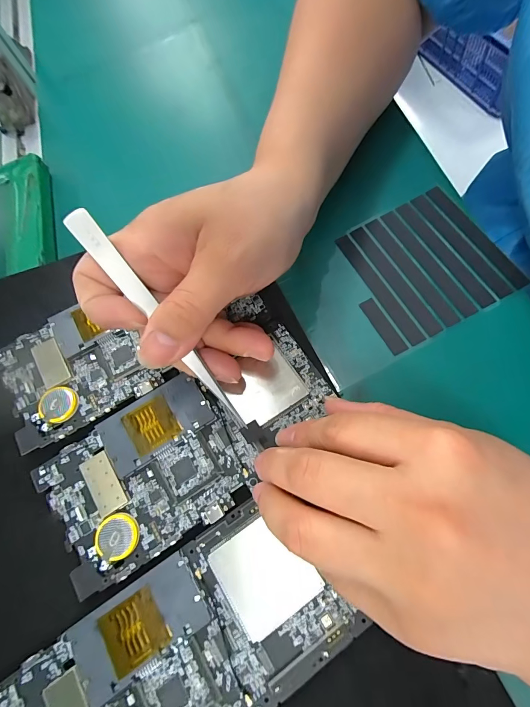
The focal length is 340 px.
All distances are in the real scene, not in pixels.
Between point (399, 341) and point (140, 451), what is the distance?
6.32 inches

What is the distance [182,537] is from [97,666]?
57 mm

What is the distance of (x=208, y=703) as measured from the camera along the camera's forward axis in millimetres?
142

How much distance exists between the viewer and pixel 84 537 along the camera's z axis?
16.8cm

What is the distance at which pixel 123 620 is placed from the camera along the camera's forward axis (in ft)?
0.499

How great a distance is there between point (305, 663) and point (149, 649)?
2.63 inches

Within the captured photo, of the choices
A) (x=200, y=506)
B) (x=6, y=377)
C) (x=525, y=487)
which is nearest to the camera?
(x=525, y=487)

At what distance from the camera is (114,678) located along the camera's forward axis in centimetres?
14.3

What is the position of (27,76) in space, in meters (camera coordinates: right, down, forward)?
(-0.233, -0.271, 0.336)

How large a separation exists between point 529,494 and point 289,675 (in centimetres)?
12.2

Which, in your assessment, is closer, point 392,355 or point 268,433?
point 268,433

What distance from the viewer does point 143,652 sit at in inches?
5.80

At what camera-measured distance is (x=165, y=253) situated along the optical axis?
0.150m

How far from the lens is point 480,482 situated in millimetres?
105

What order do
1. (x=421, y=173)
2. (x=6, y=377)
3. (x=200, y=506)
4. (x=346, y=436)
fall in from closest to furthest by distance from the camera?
(x=346, y=436) → (x=200, y=506) → (x=6, y=377) → (x=421, y=173)

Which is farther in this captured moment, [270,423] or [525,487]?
[270,423]

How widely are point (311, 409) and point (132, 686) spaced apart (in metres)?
0.143

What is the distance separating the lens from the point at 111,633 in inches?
5.88

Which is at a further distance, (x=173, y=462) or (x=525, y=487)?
(x=173, y=462)

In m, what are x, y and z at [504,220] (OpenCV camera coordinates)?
(0.193, -0.107, 0.276)

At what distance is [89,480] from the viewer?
6.85 inches

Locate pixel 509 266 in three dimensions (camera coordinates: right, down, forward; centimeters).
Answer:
(15.3, -5.4, 21.5)

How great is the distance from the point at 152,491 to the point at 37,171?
27.8 centimetres
